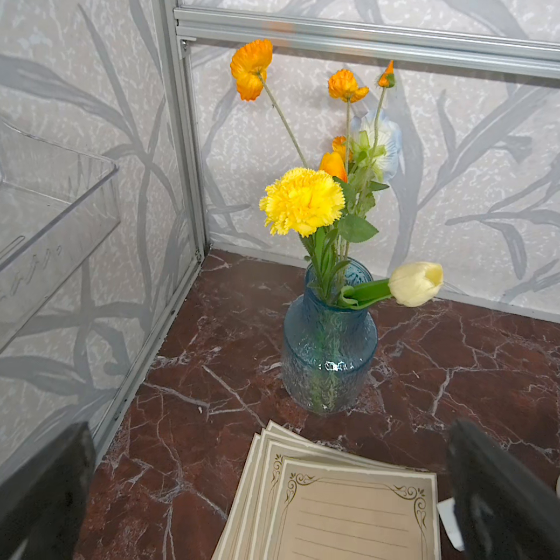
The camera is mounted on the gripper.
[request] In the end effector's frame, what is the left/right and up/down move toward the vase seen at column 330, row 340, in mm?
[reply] right by 73 mm; down by 210 mm
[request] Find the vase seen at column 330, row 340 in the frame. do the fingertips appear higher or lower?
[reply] lower
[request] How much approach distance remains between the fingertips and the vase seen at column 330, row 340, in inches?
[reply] approx. 10.5 in
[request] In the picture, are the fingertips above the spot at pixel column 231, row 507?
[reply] yes
